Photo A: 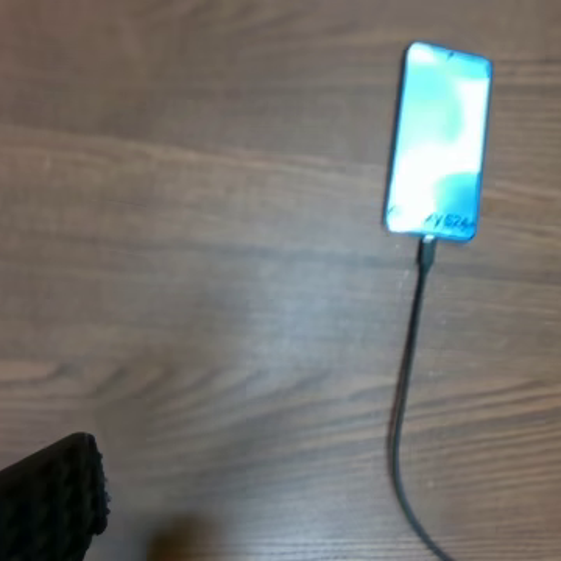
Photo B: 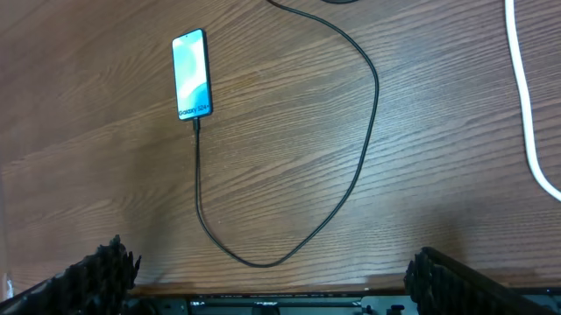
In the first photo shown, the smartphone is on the right.
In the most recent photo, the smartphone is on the left.
